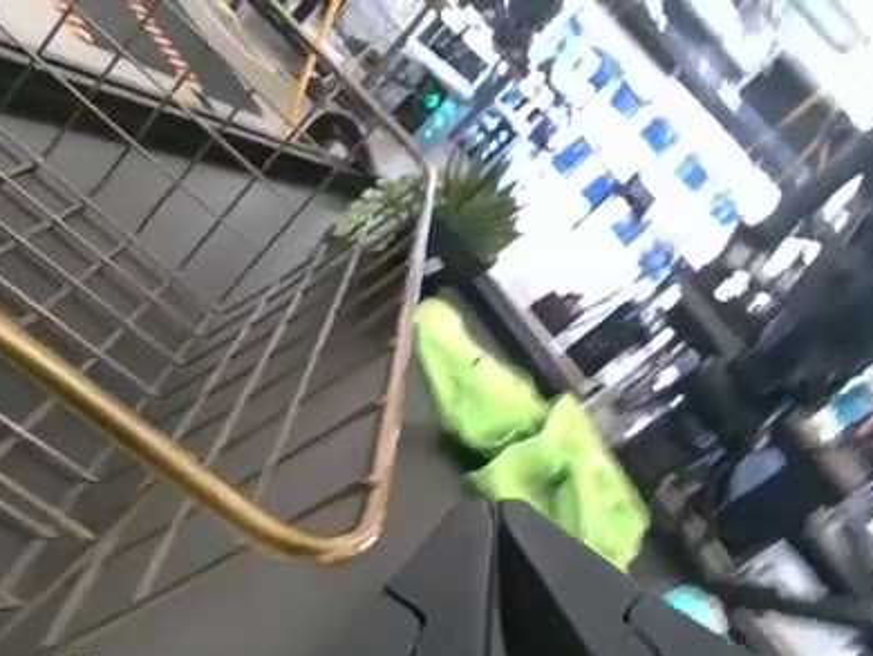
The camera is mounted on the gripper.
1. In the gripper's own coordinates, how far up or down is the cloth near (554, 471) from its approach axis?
15.3 cm down.
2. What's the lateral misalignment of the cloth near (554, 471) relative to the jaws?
7.4 cm to the right.
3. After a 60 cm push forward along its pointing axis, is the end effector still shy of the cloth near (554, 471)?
No.
